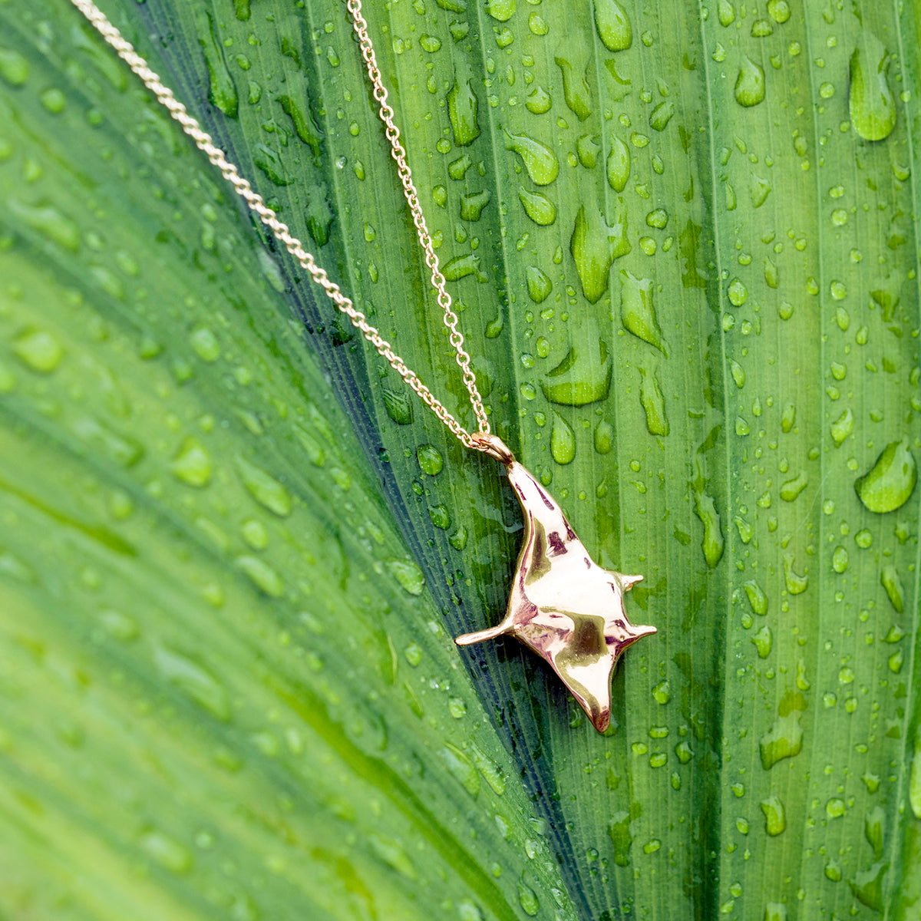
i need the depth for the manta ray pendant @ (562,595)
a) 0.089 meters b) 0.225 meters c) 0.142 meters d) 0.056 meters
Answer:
a) 0.089 meters
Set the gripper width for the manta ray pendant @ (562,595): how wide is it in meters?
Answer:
0.016 meters
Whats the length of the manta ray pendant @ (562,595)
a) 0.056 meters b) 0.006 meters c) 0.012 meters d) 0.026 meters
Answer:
d) 0.026 meters
